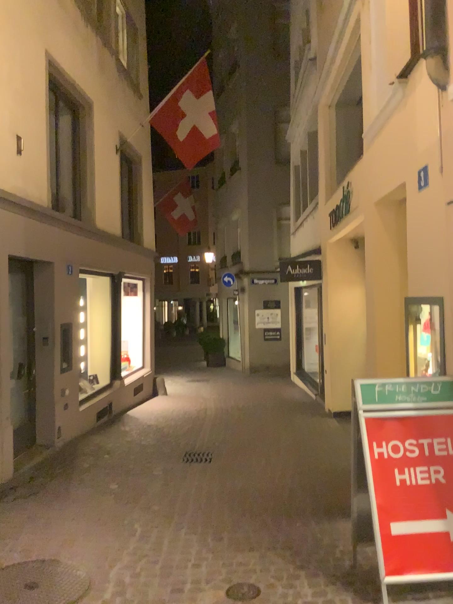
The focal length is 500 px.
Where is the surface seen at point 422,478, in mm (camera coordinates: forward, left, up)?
(2875, -1126, -1050)

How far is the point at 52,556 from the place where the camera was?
129 inches

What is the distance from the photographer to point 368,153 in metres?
4.82

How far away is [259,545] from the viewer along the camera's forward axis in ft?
11.3

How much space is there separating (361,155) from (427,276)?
1697mm

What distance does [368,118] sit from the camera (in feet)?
15.0

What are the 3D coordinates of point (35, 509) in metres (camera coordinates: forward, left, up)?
(4.19, 1.58, -1.79)

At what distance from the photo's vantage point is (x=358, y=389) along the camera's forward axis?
3033 millimetres

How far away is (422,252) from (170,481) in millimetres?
3195

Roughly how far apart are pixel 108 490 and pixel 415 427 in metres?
3.00

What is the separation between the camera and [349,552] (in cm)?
321

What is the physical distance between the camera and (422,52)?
126 inches

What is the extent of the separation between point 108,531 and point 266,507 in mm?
1295

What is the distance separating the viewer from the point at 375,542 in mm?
2742

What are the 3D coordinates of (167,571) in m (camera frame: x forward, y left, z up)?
(3.06, 0.35, -1.68)

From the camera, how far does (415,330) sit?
4.01m
